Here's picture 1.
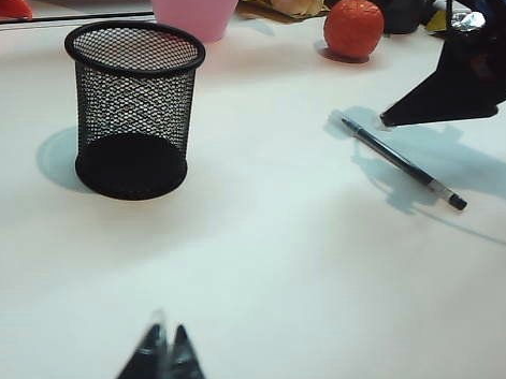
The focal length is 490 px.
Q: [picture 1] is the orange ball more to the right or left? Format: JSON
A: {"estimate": "right"}
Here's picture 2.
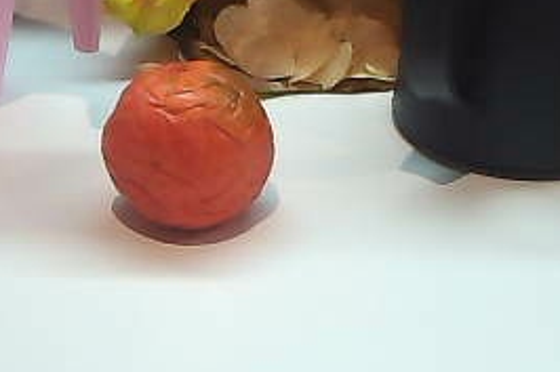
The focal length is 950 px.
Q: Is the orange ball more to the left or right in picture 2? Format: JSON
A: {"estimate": "left"}
